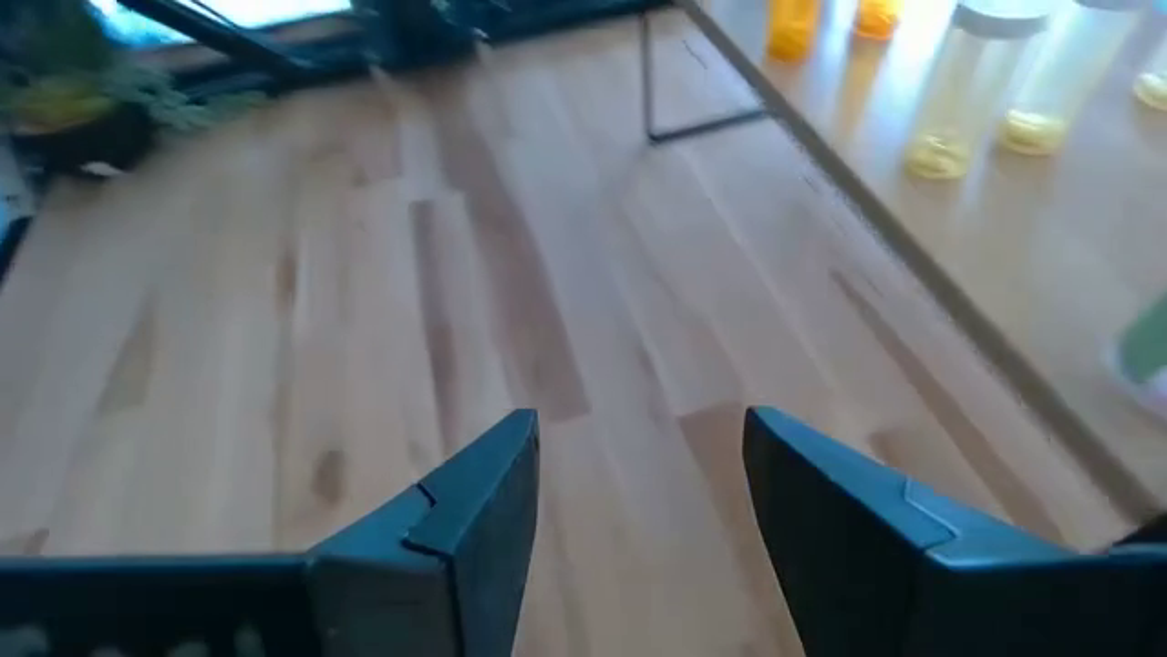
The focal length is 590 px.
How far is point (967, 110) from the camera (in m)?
0.209
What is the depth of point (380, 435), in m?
0.342
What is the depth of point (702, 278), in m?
0.394
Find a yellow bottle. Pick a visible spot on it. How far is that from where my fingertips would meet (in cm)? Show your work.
Where the fingertips would meet: pixel (652, 429), depth ~ 10.9 cm
Yellow bottle: pixel (795, 46), depth ~ 27.8 cm
Forward = object depth - fingertip depth = 27.8 - 10.9 = 16.9 cm
Right of the fingertips ~ 8.5 cm
Down from the fingertips ~ -15.2 cm
Straight-line distance = sqrt(forward**2 + right**2 + down**2) = sqrt(16.9**2 + 8.5**2 + (-15.2)**2) = 24.3 cm
